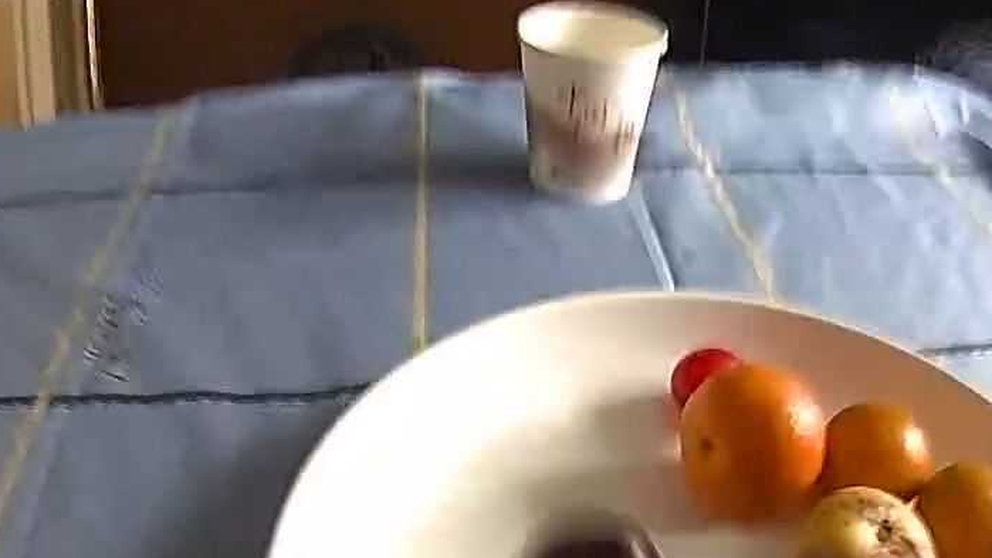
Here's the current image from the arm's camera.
If the small orange fruit near (754,430) and the paper cup traded places in a tray, with the small orange fruit near (754,430) moving to where the paper cup is, which way in the image would the small orange fruit near (754,430) move, left or right?
=> Left
Assuming they are the same real size, which would fill more of this camera's frame, the small orange fruit near (754,430) or the paper cup?
=> The small orange fruit
If I push the small orange fruit near (754,430) from its left side, will it move toward the centre or away from the centre of the photo?
=> Away from the centre
